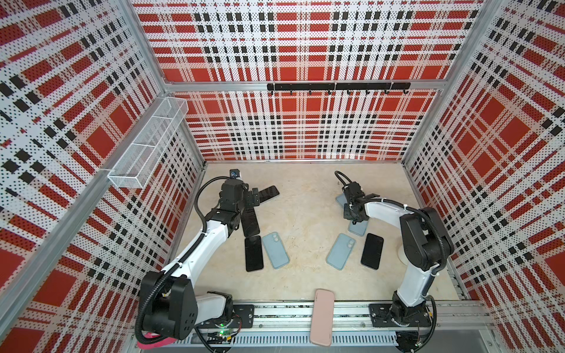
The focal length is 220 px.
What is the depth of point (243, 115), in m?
1.053
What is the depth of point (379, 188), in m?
1.113
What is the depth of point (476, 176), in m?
0.792
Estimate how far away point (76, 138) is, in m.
0.560
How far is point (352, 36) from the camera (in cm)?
79.0
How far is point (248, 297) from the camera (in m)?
0.793
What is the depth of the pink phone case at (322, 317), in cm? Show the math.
Edge pixels: (312, 316), (333, 318)
Physical size ≈ 7.3 cm
Size in pixels = sqrt((333 - 312)^2 + (318 - 316)^2) = 21 px
Depth = focal length * physical size / size in pixels = 220 * 7.3 / 21 = 76.5 cm
